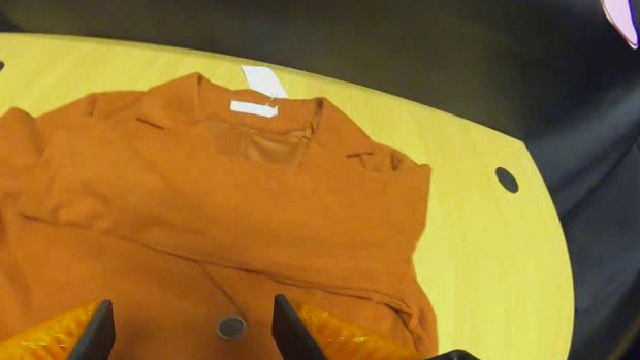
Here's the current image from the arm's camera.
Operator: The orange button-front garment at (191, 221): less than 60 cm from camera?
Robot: Yes.
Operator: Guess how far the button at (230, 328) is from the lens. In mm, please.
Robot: About 227 mm.
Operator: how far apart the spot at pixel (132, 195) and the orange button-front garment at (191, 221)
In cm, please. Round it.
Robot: About 6 cm.
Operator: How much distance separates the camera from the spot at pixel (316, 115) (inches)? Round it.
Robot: About 17 in.
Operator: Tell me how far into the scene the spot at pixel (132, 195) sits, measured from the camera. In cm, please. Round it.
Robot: About 26 cm.
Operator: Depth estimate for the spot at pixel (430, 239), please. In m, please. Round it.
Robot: About 0.37 m.
